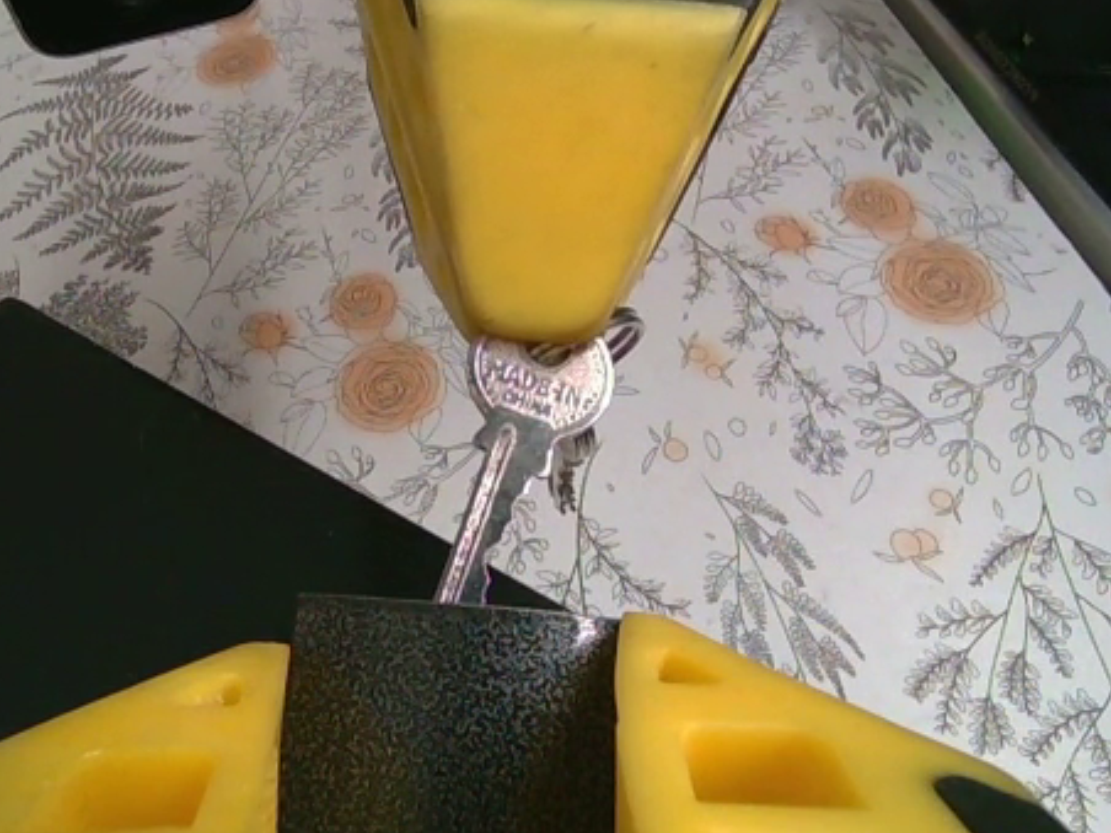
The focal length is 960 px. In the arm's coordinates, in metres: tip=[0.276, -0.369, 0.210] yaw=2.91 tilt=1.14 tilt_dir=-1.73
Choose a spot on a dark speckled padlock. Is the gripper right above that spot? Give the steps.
Dark speckled padlock: pixel (448, 750)
Where the gripper would land: (439, 681)
Error right in the picture ≈ 0.001 m
Error up in the picture ≈ -0.009 m
Picture right, in the arm's axes = (cos(yaw), sin(yaw)) = (cos(2.91), sin(2.91)) = (-0.973, 0.230)
Picture up, in the arm's axes = (-sin(yaw), cos(yaw)) = (-0.230, -0.973)
Move = error right × picture right + error up × picture up = 0.001 × (-0.973, 0.230) + (-0.009) × (-0.230, -0.973) = (0.001, 0.009) m
Goal = tip + move = (0.276, -0.369) + (0.001, 0.009) = (0.277, -0.360) m
Distance to move = √(0.001² + 0.009²) = 0.009 m
Lined up (within 0.02 m)? 0.009 < 0.02, so yes
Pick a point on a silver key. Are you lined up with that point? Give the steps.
Silver key: pixel (512, 453)
Where the gripper would land: (439, 681)
Error right in the picture ≈ 0.008 m
Error up in the picture ≈ 0.022 m
Picture right, in the arm's axes = (cos(yaw), sin(yaw)) = (cos(2.91), sin(2.91)) = (-0.973, 0.230)
Picture up, in the arm's axes = (-sin(yaw), cos(yaw)) = (-0.230, -0.973)
Move = error right × picture right + error up × picture up = 0.008 × (-0.973, 0.230) + 0.022 × (-0.230, -0.973) = (-0.013, -0.020) m
Goal = tip + move = (0.276, -0.369) + (-0.013, -0.020) = (0.263, -0.389) m
Distance to move = √((-0.013)² + (-0.020)²) = 0.024 m
Lined up (within 0.02 m)? 0.024 ≥ 0.02, so no
